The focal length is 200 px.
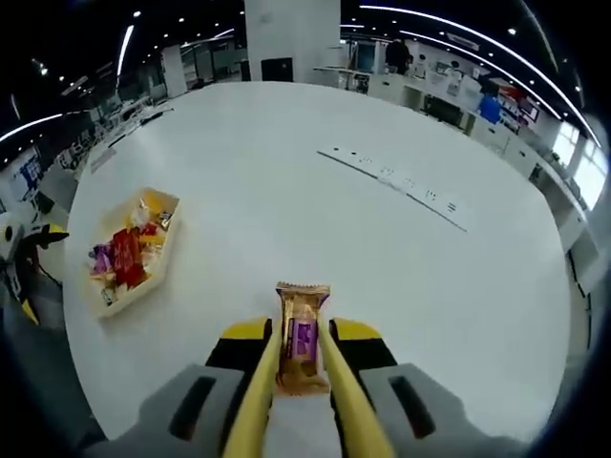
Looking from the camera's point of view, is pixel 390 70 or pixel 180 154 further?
pixel 390 70

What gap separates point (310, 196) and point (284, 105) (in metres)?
0.48

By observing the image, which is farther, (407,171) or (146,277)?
(407,171)

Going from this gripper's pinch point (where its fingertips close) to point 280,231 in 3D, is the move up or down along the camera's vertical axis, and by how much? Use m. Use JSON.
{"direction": "up", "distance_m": 0.055}

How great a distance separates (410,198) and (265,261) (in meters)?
0.23

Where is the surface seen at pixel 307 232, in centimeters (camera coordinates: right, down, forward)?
(0.6, 0.1, 23.6)

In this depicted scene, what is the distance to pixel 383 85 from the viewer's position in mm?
1538

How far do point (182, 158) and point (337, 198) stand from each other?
13.75 inches

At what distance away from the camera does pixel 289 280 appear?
198 mm

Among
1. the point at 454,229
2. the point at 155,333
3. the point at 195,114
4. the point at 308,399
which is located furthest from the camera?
the point at 195,114

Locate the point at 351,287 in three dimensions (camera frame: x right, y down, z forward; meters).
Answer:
(0.049, 0.056, 0.191)

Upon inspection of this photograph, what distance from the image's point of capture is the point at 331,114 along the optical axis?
0.51 m

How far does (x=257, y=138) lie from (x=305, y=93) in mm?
468

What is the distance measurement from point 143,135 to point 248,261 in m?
0.82

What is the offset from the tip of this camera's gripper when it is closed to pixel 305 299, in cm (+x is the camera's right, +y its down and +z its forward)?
(-1.0, -1.0, 0.1)

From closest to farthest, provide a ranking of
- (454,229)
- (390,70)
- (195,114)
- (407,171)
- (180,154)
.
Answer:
1. (454,229)
2. (407,171)
3. (180,154)
4. (195,114)
5. (390,70)

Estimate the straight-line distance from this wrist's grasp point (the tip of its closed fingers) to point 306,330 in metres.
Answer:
0.02

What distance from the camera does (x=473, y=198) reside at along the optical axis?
281 millimetres

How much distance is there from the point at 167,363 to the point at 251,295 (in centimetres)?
12.2

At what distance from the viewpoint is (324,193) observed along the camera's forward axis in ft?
0.92

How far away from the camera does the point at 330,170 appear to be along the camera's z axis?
0.32m

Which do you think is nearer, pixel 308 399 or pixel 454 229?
pixel 308 399

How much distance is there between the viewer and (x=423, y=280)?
191 millimetres

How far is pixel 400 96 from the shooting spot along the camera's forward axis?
59.63 inches

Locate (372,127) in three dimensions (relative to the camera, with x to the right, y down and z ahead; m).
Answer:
(0.181, -0.269, 0.448)

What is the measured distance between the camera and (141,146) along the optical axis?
1.570 ft

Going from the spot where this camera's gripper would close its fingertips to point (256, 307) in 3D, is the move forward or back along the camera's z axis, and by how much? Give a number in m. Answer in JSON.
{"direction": "forward", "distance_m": 0.052}
